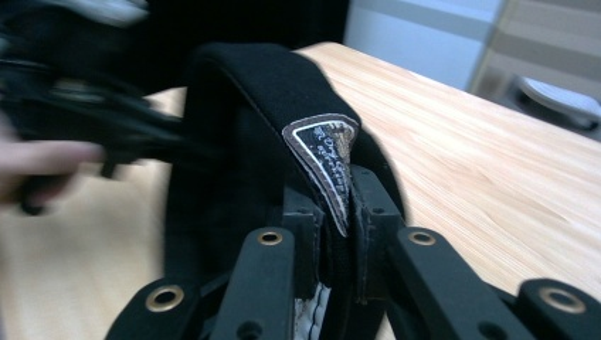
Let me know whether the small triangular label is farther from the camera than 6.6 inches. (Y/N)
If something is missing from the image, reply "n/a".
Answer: N
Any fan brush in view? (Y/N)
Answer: N
